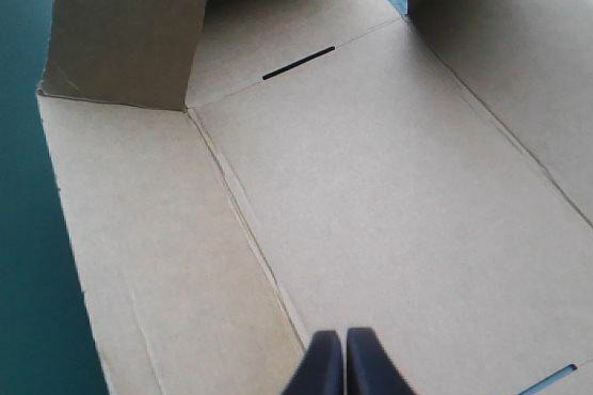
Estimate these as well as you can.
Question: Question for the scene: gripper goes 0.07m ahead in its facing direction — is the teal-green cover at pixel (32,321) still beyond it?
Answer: Yes

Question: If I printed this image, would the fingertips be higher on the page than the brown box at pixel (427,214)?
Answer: No

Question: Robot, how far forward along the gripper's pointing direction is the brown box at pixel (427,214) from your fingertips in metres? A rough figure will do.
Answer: 0.21

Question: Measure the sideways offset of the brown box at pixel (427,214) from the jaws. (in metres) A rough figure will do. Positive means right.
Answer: +0.06

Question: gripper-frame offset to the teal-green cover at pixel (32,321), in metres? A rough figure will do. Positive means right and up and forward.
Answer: [-0.17, -0.08, +0.16]

